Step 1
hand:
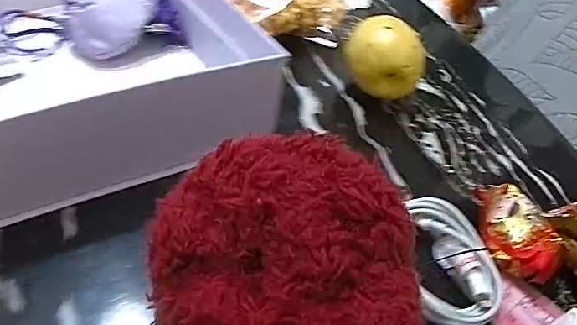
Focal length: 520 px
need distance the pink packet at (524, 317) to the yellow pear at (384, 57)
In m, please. 0.179 meters
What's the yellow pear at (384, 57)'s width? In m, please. 0.058 meters
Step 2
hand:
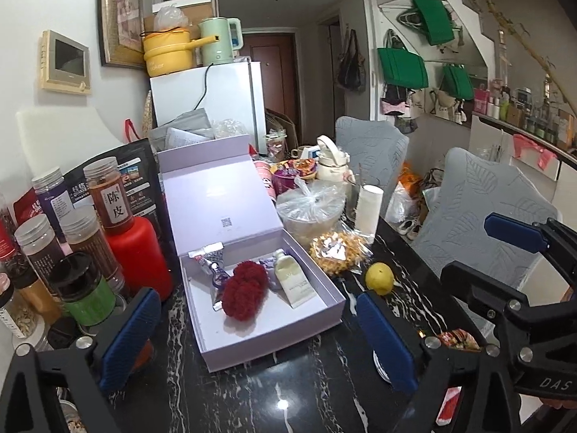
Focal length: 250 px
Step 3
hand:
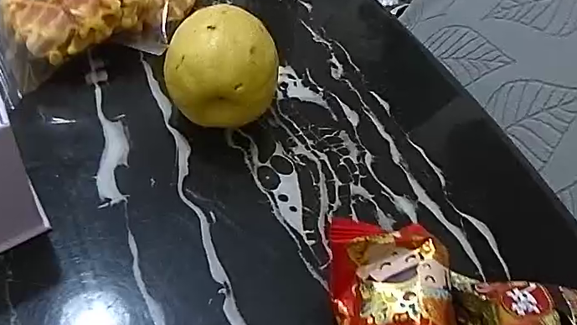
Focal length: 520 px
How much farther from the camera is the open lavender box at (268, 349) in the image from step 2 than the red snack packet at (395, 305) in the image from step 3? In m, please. 0.161 meters
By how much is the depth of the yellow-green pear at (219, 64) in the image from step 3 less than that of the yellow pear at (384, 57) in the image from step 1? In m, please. 0.102 meters
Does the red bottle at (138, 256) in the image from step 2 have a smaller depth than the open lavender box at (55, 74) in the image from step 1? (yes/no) no
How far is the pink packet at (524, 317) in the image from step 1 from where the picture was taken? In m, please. 0.217 meters
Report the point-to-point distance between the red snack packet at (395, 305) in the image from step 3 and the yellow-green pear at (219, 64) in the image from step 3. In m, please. 0.118 meters
